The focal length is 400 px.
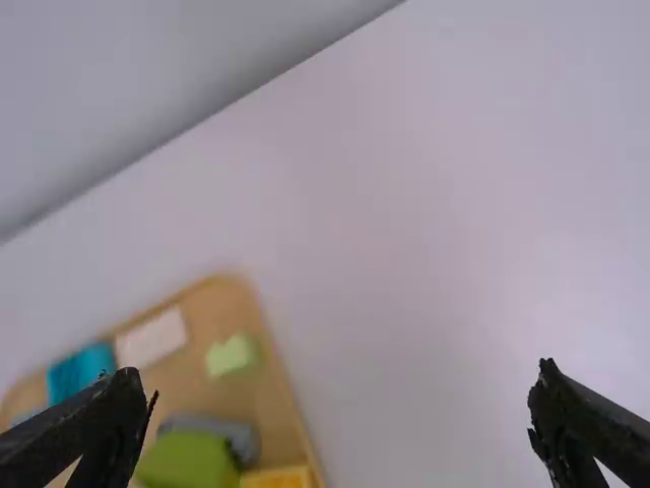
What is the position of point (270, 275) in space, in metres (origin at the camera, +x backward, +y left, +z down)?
(-0.334, 0.053, 0.023)

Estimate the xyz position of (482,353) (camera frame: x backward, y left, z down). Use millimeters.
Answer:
(-277, -105, 74)

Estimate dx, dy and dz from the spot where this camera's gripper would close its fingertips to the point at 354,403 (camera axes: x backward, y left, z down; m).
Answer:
(-0.198, -0.015, 0.080)

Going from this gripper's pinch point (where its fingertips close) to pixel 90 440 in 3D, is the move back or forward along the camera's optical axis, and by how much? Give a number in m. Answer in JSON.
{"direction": "back", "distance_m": 0.021}

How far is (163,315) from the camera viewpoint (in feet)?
1.128

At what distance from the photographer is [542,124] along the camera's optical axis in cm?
30.1

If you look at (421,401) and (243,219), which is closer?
(421,401)

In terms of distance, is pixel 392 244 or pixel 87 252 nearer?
pixel 392 244

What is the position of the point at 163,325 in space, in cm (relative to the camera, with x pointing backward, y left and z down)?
(-34.0, 14.7, 6.7)

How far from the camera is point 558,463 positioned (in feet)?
0.273

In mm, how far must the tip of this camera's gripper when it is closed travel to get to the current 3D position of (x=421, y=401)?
210

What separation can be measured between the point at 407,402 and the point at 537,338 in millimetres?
100

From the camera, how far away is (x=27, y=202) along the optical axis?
40.2 cm

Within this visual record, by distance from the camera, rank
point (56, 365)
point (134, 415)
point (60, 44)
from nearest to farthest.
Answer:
point (134, 415) → point (60, 44) → point (56, 365)

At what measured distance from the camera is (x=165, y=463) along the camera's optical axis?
0.268 meters

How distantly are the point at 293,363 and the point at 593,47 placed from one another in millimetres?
339

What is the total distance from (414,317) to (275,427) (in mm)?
135

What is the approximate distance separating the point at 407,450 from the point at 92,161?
39.2cm

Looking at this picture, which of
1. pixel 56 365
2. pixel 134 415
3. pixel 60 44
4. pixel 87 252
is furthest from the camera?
pixel 87 252

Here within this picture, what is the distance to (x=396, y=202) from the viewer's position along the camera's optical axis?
1.046 feet

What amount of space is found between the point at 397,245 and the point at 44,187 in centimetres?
35.7

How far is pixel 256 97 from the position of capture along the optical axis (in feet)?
1.251

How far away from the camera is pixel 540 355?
26.7cm

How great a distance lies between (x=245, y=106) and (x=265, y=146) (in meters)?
0.053

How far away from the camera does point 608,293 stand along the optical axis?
0.264 metres

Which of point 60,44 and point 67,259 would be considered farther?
point 67,259

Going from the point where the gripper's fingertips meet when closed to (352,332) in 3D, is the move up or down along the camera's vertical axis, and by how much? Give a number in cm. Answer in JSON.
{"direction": "down", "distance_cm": 3.1}
